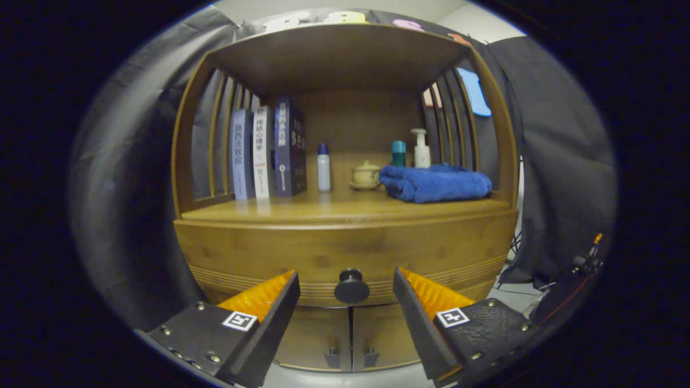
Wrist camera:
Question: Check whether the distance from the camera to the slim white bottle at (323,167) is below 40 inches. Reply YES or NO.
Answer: YES.

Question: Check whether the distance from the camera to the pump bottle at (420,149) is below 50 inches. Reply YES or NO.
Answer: YES.

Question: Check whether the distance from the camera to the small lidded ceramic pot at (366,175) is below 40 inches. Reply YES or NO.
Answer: YES.

